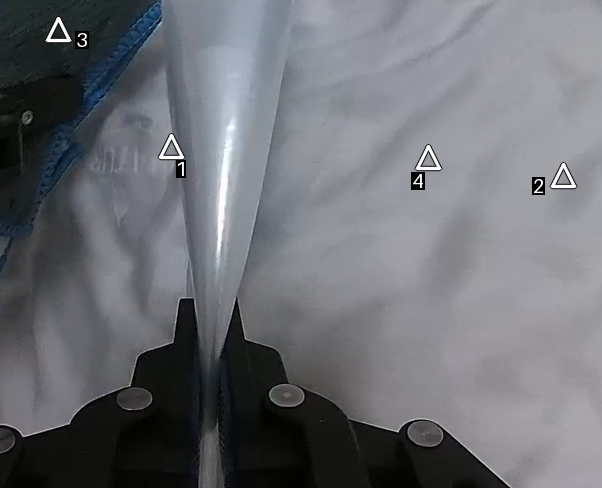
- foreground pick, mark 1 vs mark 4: mark 4
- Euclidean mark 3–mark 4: 14.1 centimeters
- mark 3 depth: 13.7 centimeters
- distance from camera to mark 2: 13.6 centimeters
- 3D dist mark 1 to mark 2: 14.8 centimeters
